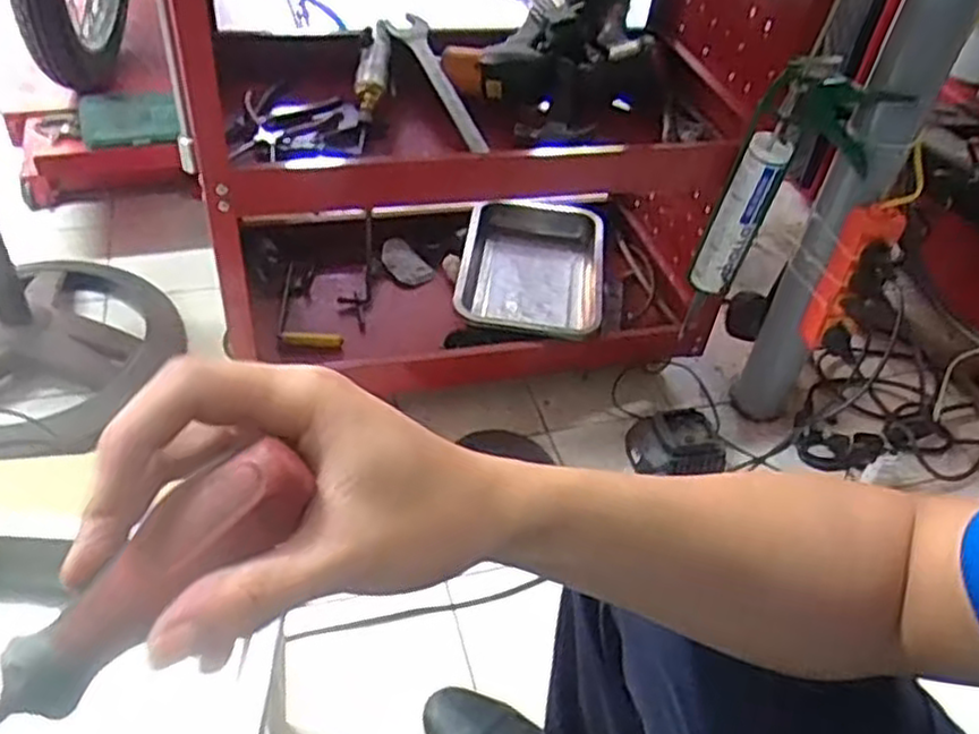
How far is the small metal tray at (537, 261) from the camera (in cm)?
128.5
